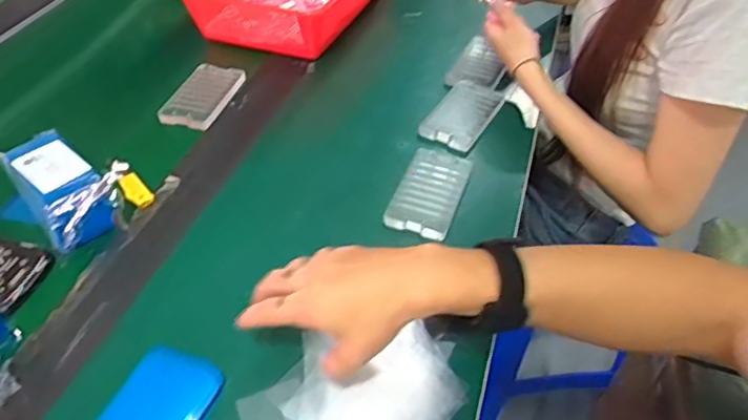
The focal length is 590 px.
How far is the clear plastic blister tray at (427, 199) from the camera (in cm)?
66.1
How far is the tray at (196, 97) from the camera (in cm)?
77.9
